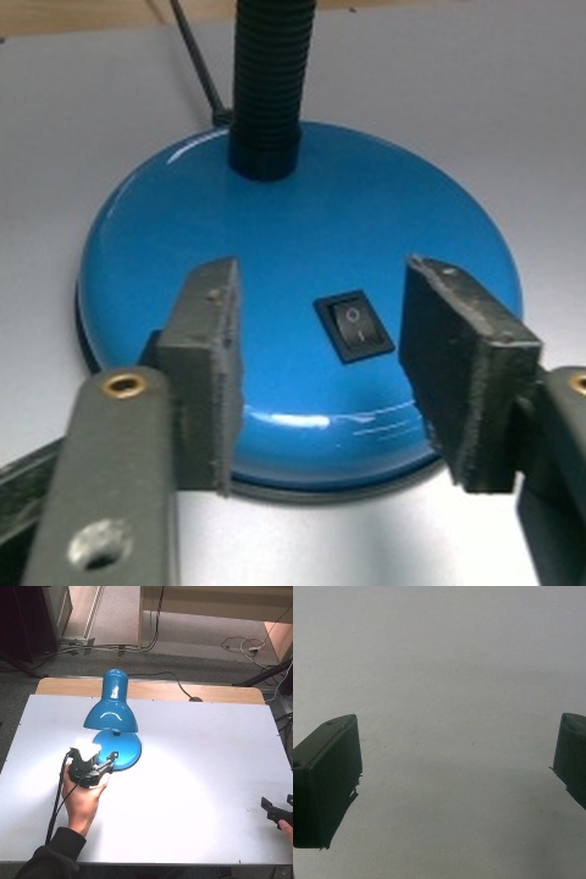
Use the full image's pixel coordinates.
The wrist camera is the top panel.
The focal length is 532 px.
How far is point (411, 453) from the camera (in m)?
0.135
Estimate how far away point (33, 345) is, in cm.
16.2
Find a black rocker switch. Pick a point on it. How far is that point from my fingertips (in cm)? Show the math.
Where the fingertips would meet: pixel (316, 302), depth: about 11.2 cm
Black rocker switch: pixel (354, 330), depth: about 14.3 cm
Forward = object depth - fingertip depth = 14.3 - 11.2 = 3.1 cm
Right of the fingertips: about 1.3 cm
Down from the fingertips: about 0.8 cm
Straight-line distance = sqrt(forward^2 + right^2 + down^2) = sqrt(3.1^2 + 1.3^2 + 0.8^2) = 3.5 cm
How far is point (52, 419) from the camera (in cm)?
14.8
